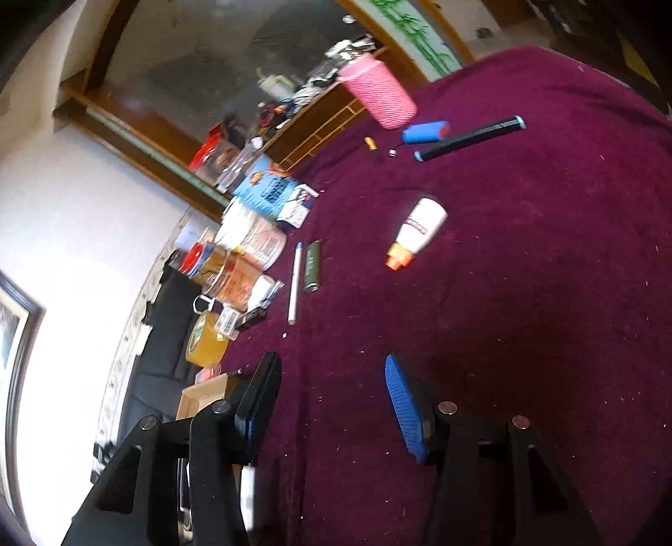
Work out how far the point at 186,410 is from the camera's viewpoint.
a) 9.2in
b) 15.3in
b)
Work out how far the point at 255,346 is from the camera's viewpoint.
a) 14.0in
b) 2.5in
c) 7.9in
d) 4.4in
a)
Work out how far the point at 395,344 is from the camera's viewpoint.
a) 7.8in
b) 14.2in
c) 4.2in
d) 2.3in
a)
